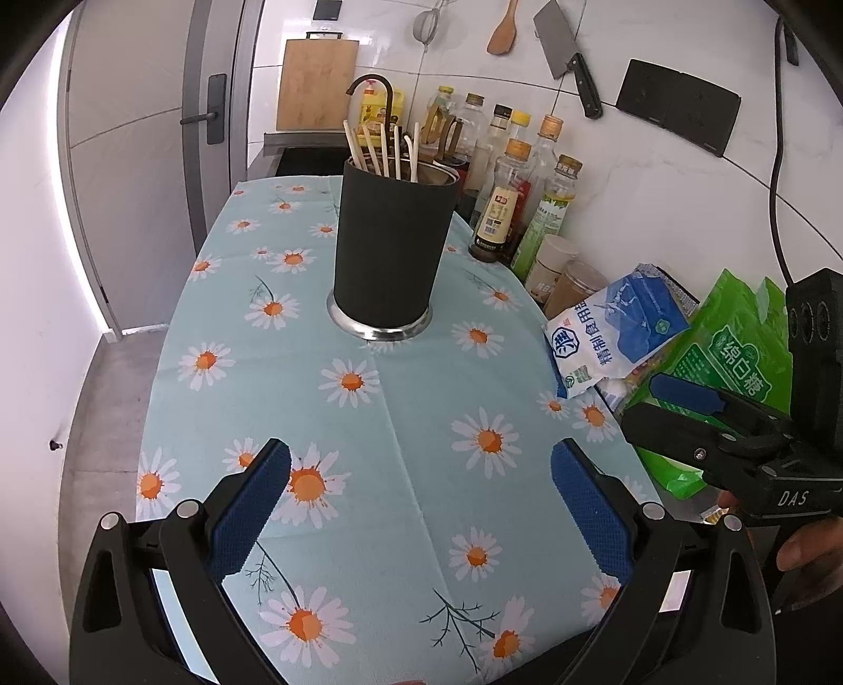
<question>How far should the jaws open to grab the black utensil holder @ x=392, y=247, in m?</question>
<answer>0.100</answer>
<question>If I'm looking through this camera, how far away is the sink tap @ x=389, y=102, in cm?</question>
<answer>82.1</answer>
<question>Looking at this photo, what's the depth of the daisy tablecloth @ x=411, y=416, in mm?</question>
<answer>279</answer>
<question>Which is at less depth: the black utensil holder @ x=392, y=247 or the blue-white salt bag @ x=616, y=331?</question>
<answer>black utensil holder</answer>
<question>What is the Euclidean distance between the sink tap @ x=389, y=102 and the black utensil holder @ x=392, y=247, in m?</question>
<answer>0.910</answer>
